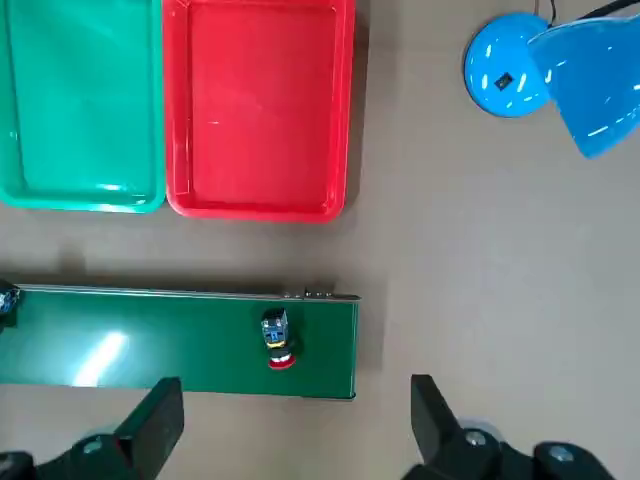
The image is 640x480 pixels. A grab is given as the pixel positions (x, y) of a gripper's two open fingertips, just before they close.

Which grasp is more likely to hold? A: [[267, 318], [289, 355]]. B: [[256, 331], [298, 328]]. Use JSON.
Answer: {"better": "B", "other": "too_narrow"}

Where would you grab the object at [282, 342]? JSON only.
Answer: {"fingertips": [[261, 339], [295, 335]]}

